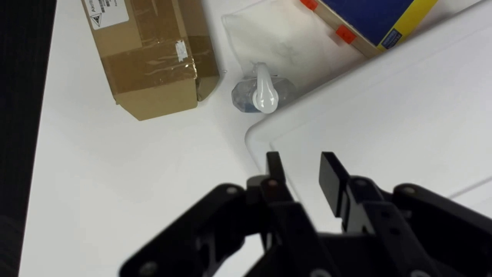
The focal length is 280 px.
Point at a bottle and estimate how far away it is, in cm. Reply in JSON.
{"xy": [265, 94], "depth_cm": 25.0}
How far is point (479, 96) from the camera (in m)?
0.299
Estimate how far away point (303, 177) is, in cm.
32.4
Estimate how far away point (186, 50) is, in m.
0.350
